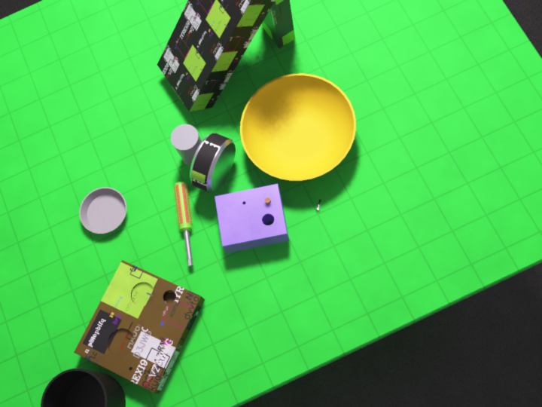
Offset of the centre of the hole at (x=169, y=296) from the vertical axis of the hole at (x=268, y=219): 17.8 cm
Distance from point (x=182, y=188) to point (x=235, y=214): 10.2 cm
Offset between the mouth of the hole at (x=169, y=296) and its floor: 1.5 cm
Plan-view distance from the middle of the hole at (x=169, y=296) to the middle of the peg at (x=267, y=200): 19.5 cm
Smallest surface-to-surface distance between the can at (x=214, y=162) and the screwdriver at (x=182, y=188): 2.0 cm
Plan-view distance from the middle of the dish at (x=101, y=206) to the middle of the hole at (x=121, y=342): 20.5 cm
